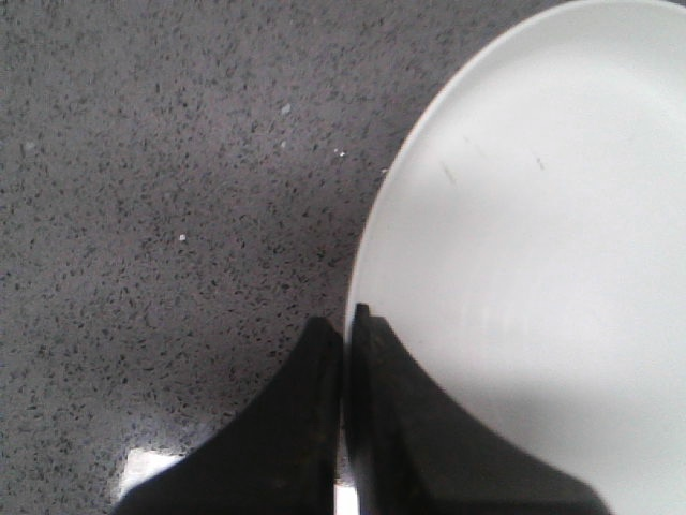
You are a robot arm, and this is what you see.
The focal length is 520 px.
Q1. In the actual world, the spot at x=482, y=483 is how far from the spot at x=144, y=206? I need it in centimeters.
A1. 21.9 centimeters

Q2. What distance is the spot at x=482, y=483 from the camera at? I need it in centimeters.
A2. 6.0 centimeters

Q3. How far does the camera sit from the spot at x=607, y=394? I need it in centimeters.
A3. 17.4 centimeters

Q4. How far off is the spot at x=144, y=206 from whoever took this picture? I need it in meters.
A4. 0.246 meters

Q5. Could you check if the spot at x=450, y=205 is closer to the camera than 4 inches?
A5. Nope

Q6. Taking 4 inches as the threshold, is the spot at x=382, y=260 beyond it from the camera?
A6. Yep

